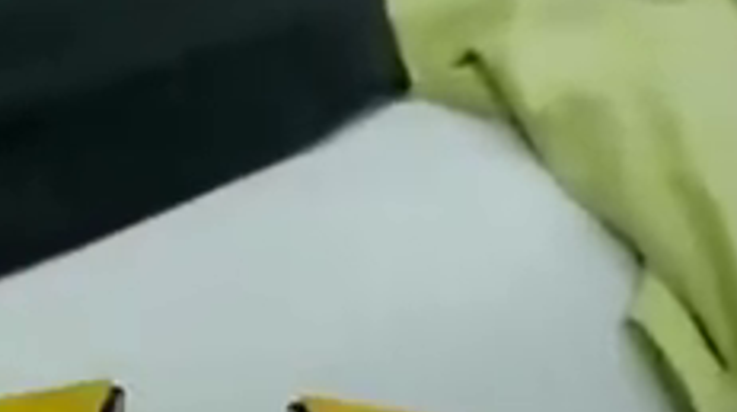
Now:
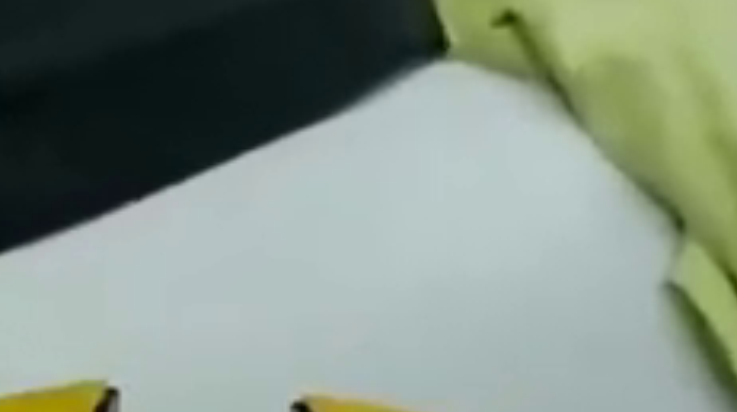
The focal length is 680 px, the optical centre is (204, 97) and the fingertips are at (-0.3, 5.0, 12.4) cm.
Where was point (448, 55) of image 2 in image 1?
[411, 95]
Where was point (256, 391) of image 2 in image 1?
[246, 405]
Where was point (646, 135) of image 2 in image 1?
[607, 174]
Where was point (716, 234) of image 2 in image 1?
[676, 270]
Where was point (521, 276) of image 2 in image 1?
[481, 312]
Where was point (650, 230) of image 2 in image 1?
[611, 265]
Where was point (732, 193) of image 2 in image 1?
[691, 230]
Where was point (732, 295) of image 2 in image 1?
[692, 330]
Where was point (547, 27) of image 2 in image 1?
[508, 67]
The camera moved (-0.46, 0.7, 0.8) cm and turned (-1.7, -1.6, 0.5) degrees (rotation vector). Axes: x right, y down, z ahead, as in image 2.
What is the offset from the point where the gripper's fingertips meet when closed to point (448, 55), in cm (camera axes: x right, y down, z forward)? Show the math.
Same point in image 1: (411, 95)
Lens distortion: too large to triangulate
Depth by eye ≈ 27.0 cm
Right of the camera ≈ 10.2 cm
Down from the camera ≈ -1.7 cm
Offset = (right, down, depth) − fingertips = (10.2, -1.7, 27.0) − (-0.3, 5.0, 12.4) = (10.5, -6.7, 14.6) cm
Between the fingers? no
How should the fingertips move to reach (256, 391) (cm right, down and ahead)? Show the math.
Same point in image 1: (246, 405)
Lens distortion: too large to triangulate
Depth by eye ≈ 18.6 cm
Right of the camera ≈ 1.5 cm
Down from the camera ≈ 8.6 cm
Offset = (right, down, depth) − fingertips = (1.5, 8.6, 18.6) − (-0.3, 5.0, 12.4) = (1.8, 3.6, 6.2) cm
Between the fingers? no
